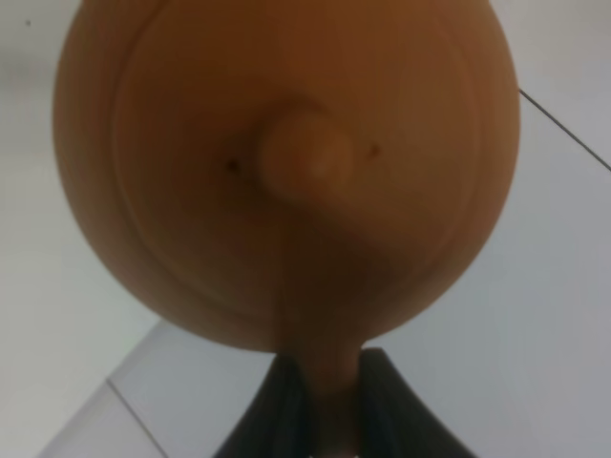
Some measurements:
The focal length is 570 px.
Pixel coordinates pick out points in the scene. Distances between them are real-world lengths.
Q: how far between the spot at (597, 356) and the spot at (499, 381)
Answer in a sentence.
A: The distance from the spot at (597, 356) to the spot at (499, 381) is 73 millimetres.
Q: how far between the spot at (561, 145) and the spot at (472, 424)
Answer in a sentence.
A: The distance from the spot at (561, 145) to the spot at (472, 424) is 214 millimetres.
Q: how far between the spot at (24, 414) and the spot at (564, 218)
Answer in a sentence.
A: The distance from the spot at (24, 414) to the spot at (564, 218) is 379 millimetres.
